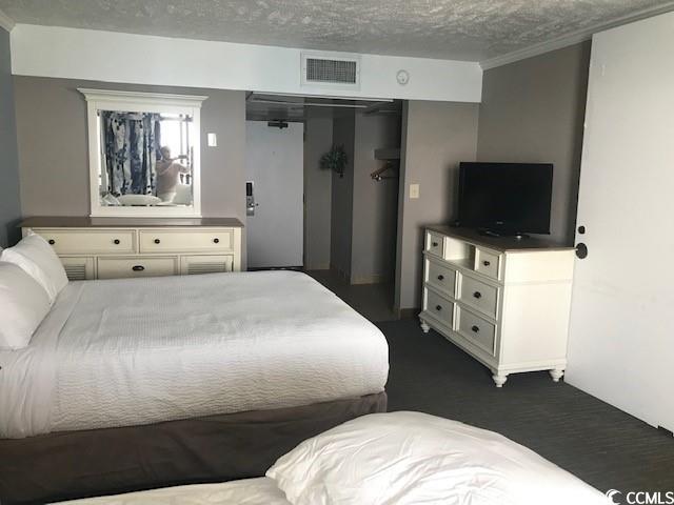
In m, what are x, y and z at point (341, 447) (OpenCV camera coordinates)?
(0.01, 0.46, 1.29)

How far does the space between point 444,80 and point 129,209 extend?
298 centimetres

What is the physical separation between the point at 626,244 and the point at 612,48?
1211mm

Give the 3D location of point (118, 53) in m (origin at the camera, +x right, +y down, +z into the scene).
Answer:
(-1.67, -1.53, 4.17)

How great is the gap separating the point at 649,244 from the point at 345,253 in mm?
3897

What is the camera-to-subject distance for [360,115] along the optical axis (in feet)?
20.0

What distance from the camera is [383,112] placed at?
576cm

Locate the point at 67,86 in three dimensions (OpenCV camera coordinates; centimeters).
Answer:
(-206, -127, 417)

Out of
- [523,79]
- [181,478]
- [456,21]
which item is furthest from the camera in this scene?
[523,79]

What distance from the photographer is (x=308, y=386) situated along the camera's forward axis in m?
2.36

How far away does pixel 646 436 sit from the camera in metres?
3.03

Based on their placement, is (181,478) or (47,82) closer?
(181,478)

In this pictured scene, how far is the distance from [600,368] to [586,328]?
271 mm

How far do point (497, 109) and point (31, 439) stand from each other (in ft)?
13.8

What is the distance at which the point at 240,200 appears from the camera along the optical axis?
4672mm

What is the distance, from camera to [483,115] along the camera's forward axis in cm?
500

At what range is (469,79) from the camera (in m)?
4.98

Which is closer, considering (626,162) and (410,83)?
(626,162)

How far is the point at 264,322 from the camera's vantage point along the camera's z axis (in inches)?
98.3

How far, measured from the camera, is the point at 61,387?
6.76ft

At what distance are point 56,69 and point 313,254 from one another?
3886mm

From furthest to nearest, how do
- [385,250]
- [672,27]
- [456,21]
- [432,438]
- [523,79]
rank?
1. [385,250]
2. [523,79]
3. [456,21]
4. [672,27]
5. [432,438]

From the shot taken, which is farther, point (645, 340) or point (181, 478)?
point (645, 340)
